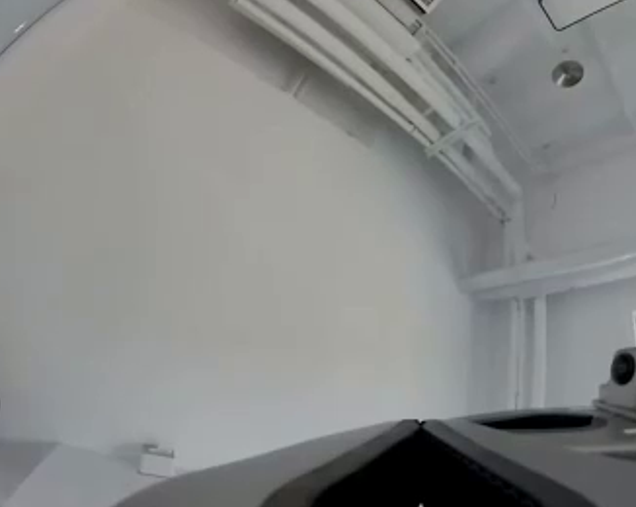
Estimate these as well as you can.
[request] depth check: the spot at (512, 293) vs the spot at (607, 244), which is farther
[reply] The spot at (512, 293).
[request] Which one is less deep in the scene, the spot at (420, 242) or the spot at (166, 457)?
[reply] The spot at (166, 457).
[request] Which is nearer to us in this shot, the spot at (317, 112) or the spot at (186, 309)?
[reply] The spot at (186, 309).
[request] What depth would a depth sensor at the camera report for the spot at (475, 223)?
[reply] 247 centimetres.
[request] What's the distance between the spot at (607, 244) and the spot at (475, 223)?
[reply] 128 centimetres.
